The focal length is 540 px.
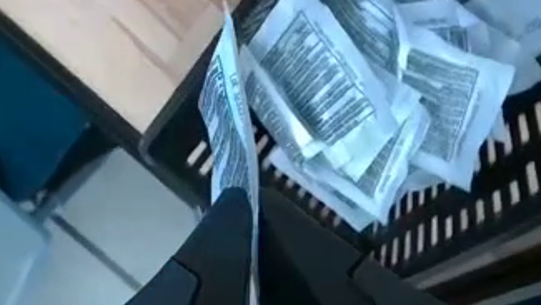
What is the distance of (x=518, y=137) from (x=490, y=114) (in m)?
0.026

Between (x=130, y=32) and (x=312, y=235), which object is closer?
(x=312, y=235)

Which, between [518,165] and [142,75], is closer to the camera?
[518,165]

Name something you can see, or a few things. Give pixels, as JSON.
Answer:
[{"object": "thin white packet", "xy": [233, 114]}]

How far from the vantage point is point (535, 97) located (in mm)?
191

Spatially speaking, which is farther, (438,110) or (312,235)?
(438,110)

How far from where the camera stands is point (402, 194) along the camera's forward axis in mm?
217

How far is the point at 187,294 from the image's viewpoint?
0.065 metres

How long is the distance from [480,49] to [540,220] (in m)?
0.054

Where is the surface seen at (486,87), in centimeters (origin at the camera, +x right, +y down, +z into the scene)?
(6.4, -2.0, 16.9)

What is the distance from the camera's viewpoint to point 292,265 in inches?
3.09

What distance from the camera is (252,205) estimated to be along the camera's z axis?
0.097 m

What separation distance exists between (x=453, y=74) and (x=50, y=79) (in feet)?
0.727

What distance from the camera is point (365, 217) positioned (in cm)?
23.0

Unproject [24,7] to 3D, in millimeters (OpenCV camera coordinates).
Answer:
(-130, -76, 271)

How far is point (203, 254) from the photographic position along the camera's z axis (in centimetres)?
7.7

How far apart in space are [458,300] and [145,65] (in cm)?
18.2

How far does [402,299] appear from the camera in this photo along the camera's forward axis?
68 mm
